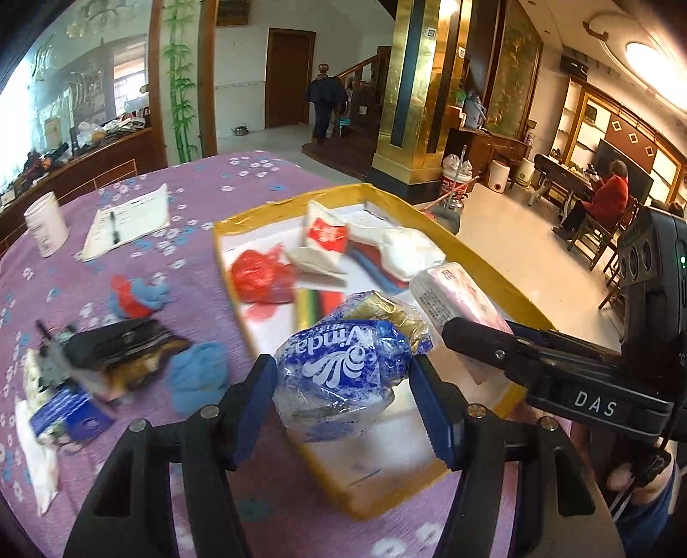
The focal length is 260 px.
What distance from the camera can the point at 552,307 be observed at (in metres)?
1.50

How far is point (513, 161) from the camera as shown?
10.189ft

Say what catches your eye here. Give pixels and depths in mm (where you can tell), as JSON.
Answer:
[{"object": "blue tissue bag", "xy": [335, 378], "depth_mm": 108}, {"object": "yellow tray", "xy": [490, 275], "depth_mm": 249}, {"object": "purple flowered table", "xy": [206, 180], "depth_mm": 470}, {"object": "pen", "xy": [116, 235]}, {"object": "white cup", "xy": [45, 223]}, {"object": "dark packet", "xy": [125, 348], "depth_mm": 141}]

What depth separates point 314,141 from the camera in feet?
9.85

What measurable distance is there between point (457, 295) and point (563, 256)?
3045 millimetres

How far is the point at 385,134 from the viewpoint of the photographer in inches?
75.91

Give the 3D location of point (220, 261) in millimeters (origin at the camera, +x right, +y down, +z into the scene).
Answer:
(-117, -27, 233)

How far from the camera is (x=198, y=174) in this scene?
19.44 inches

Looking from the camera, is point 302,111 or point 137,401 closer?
point 137,401

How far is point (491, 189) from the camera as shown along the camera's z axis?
2.98 meters

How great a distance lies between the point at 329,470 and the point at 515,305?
0.23m

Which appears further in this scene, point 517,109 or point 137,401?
point 517,109

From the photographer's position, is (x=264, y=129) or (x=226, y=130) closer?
(x=226, y=130)

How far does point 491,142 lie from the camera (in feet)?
8.72

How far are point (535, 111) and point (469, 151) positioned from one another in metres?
3.03

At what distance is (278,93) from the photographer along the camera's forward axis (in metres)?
3.73

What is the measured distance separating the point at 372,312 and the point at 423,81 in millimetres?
2090

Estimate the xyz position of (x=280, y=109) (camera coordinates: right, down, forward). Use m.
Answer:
(-1.160, -3.336, 3.970)
